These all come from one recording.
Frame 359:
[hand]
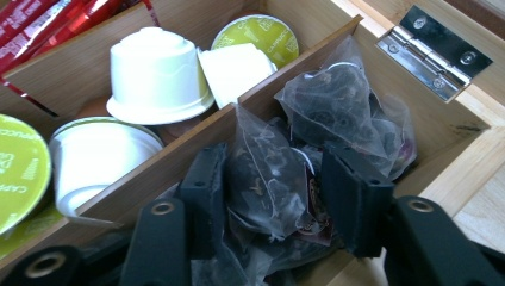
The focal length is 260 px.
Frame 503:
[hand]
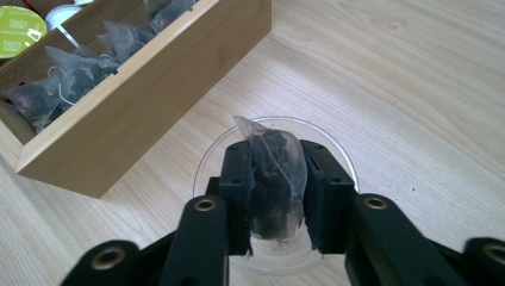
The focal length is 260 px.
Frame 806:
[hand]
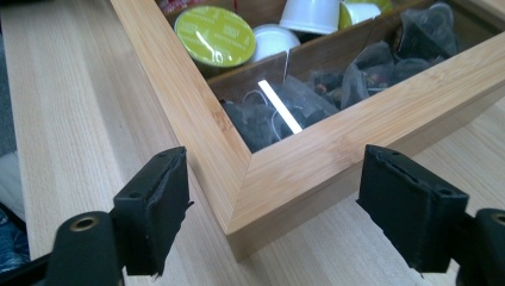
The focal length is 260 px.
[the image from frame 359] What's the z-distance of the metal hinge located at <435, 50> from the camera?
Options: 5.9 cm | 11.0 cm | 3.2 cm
11.0 cm

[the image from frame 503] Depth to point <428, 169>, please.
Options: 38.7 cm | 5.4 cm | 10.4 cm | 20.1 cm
20.1 cm

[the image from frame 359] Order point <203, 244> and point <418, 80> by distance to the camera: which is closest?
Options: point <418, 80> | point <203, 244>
point <203, 244>

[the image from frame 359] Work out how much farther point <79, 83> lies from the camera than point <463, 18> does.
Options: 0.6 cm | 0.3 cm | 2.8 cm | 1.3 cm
2.8 cm

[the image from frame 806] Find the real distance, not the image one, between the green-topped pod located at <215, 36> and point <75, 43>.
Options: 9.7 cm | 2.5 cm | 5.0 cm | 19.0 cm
19.0 cm

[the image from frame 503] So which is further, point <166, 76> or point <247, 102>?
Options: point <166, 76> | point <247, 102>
point <247, 102>

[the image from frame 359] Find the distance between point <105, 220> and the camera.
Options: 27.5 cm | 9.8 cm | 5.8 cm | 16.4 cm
9.8 cm

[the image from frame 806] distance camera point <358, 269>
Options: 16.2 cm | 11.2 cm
16.2 cm

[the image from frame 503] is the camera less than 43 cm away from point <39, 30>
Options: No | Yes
Yes

